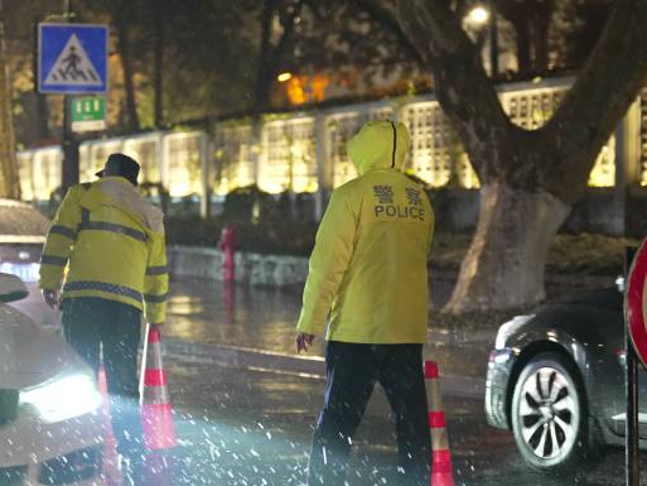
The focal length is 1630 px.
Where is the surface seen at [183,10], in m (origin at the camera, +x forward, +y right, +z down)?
(44.05, -3.79, -6.28)

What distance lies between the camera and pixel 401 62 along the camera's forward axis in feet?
137

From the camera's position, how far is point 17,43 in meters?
51.0

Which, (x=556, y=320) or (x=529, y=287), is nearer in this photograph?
(x=556, y=320)

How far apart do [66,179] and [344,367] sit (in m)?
13.5

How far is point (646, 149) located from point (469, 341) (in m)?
5.89

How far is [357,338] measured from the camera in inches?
273

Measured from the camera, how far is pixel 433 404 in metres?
7.26

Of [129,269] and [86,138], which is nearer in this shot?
[129,269]

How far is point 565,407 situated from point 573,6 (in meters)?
36.3

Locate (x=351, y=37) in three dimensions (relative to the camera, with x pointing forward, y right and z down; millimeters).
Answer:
(41091, 701, -5192)

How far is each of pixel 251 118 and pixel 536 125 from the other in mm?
8639

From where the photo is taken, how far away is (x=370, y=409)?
39.3 feet

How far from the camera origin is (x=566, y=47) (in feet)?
158

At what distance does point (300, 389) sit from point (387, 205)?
6.46 meters

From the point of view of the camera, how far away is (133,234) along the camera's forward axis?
900cm

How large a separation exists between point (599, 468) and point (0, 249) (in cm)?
679

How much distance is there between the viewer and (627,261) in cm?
590

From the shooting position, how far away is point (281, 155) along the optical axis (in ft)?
95.1

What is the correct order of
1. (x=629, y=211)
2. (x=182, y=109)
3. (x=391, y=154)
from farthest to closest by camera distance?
1. (x=182, y=109)
2. (x=629, y=211)
3. (x=391, y=154)

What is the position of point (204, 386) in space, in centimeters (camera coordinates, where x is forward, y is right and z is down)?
(1348, -98, 119)

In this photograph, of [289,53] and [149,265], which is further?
[289,53]

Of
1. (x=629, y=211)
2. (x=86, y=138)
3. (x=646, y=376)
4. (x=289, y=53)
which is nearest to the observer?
(x=646, y=376)
